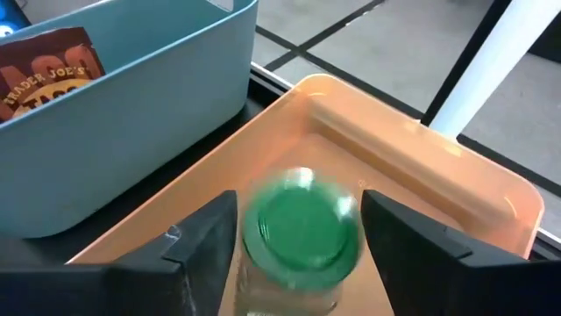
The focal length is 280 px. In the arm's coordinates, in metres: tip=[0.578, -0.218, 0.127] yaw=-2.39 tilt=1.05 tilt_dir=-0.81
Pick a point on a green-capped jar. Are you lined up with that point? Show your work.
Green-capped jar: pixel (301, 226)
Going straight down, the gripper lands at: (305, 205)
Error right in the picture ~ -0.002 m
Error up in the picture ~ -0.010 m
Picture right, in the arm's axes = (cos(yaw), sin(yaw)) = (cos(-2.39), sin(-2.39)) = (-0.731, -0.683)
Picture up, in the arm's axes = (-sin(yaw), cos(yaw)) = (0.683, -0.731)
Move = error right * picture right + error up * picture up = -0.002 * (-0.731, -0.683) + (-0.010) * (0.683, -0.731) = (-0.005, 0.009) m
New position = tip + move = (0.578, -0.218) + (-0.005, 0.009) = (0.573, -0.209) m
Length of the move = sqrt((-0.005)**2 + 0.009**2) = 0.010 m
Lined up (within 0.02 m)? 0.010 < 0.02, so yes
